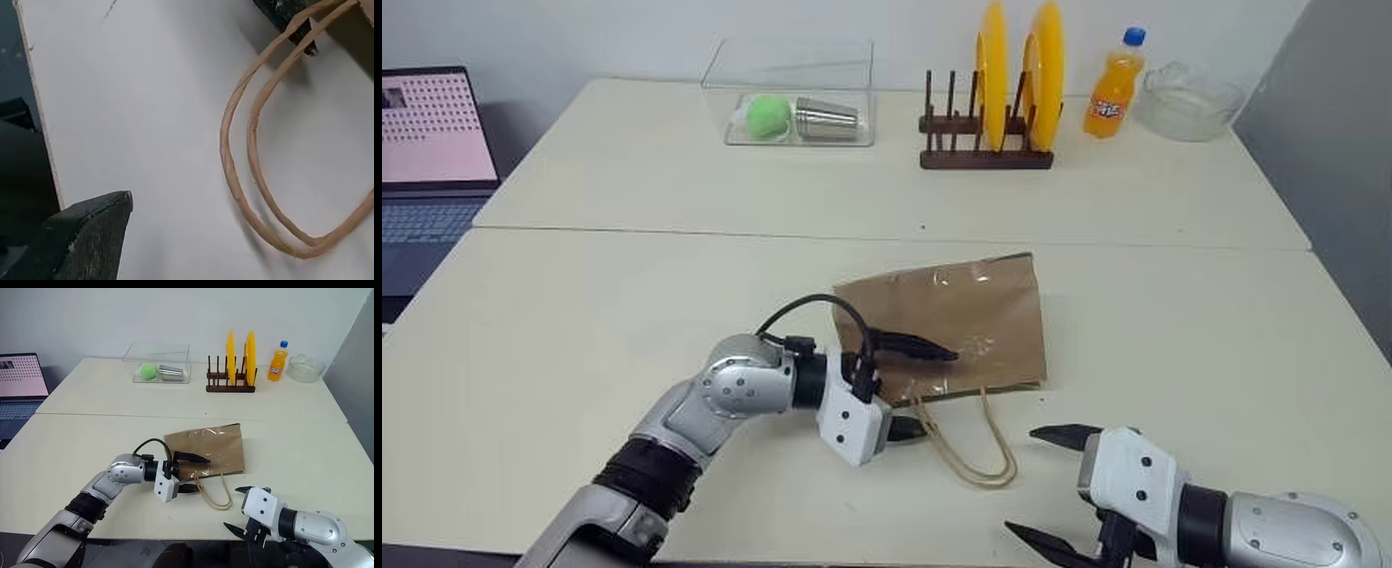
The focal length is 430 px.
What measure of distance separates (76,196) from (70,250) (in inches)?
3.55

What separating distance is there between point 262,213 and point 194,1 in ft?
0.353

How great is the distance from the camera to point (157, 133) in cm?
17.0

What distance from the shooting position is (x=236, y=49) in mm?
188

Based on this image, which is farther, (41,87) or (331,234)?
(41,87)

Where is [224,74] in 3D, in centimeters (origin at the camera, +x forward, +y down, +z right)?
(18.2, -2.8, 1.6)

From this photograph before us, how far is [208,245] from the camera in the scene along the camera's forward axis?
0.146 metres

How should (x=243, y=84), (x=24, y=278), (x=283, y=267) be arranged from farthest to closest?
1. (x=243, y=84)
2. (x=283, y=267)
3. (x=24, y=278)

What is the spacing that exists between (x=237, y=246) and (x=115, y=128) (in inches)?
2.64

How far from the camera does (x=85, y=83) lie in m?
0.183

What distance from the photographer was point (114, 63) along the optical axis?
0.616ft

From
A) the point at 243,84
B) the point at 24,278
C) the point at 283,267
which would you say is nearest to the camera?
the point at 24,278

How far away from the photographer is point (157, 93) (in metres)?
0.179

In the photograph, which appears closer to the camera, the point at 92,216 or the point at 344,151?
the point at 92,216

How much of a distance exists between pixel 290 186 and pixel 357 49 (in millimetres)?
76

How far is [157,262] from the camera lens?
145 mm

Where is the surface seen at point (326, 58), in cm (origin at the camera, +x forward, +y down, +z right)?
(18.4, -3.6, 6.1)

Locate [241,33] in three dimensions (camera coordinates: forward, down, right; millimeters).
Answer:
(192, -47, 25)

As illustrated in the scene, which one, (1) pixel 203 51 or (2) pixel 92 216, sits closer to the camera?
(2) pixel 92 216

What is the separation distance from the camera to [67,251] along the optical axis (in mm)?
70

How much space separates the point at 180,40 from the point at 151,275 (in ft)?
0.337

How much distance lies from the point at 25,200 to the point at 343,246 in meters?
0.304

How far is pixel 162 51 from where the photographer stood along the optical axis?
190 mm
